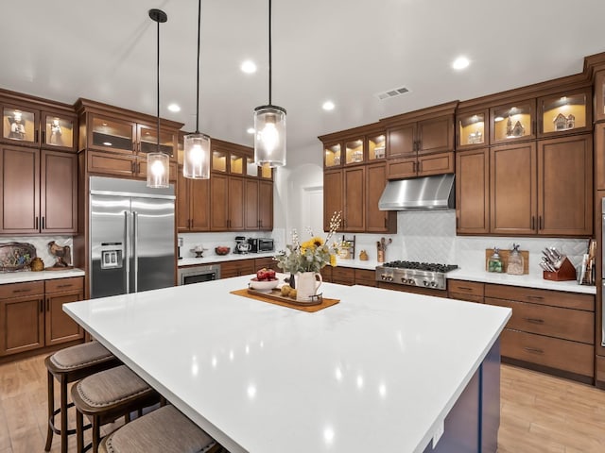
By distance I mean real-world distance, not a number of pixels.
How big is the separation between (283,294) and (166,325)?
74cm

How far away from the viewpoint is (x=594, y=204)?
2.96 metres

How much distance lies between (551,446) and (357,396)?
2019mm

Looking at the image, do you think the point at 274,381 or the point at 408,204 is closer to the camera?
the point at 274,381

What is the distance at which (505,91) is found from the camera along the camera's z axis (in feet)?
11.0

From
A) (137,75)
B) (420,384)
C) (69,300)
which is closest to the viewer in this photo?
(420,384)

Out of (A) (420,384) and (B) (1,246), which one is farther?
(B) (1,246)

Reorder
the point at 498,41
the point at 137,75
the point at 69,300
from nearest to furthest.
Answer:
the point at 498,41 → the point at 137,75 → the point at 69,300

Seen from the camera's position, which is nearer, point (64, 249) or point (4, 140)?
point (4, 140)

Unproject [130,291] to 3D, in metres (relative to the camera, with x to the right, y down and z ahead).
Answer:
(-1.99, 0.75, 3.89)

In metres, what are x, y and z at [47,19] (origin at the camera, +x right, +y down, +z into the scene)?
(-1.67, -1.36, 2.21)

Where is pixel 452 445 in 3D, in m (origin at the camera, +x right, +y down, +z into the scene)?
(0.55, 0.80, 1.23)

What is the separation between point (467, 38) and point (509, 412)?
108 inches

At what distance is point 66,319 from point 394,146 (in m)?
4.27

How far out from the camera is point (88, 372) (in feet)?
5.90

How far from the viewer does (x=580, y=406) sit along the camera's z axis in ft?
8.39

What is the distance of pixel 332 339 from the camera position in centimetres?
142

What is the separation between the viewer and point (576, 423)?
2344 millimetres

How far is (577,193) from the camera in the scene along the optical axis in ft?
10.2

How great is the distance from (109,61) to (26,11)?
2.14 ft

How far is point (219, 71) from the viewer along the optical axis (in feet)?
9.52

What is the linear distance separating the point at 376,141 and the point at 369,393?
13.3ft

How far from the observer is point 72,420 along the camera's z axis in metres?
2.38
